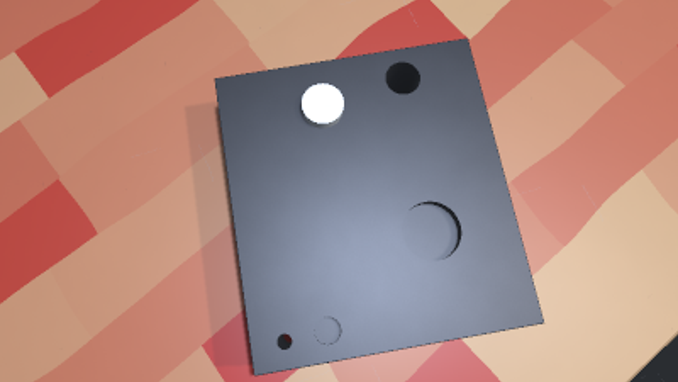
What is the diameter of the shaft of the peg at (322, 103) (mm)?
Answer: approximately 22 mm
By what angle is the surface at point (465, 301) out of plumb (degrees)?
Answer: approximately 90°
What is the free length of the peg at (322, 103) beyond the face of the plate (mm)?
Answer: approximately 8 mm
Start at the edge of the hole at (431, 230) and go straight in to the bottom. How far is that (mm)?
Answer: approximately 8 mm
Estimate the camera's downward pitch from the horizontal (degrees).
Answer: approximately 78°
